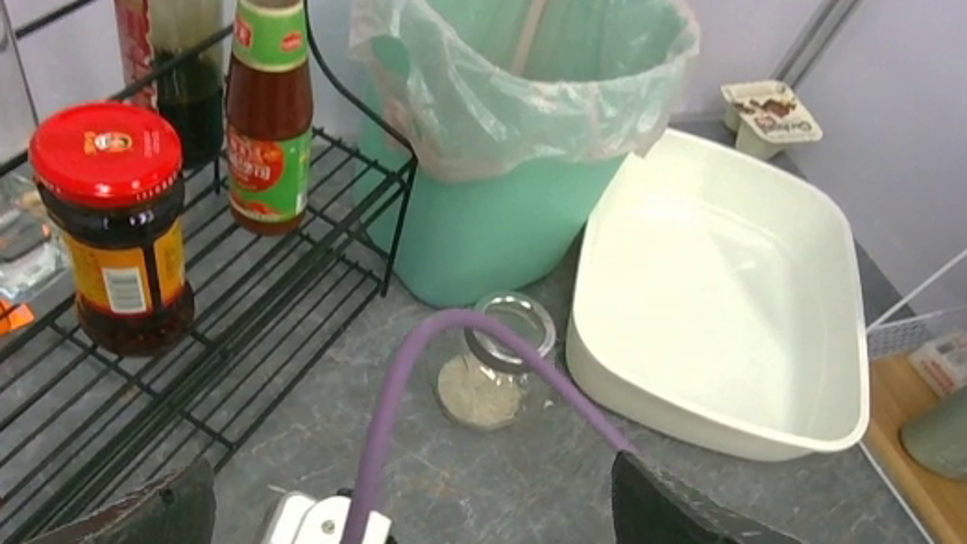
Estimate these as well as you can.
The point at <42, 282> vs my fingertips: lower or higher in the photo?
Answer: The point at <42, 282> is higher in the photo.
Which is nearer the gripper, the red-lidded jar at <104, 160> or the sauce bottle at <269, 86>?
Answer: My pick is the red-lidded jar.
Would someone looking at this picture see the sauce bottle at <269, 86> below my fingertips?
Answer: No.
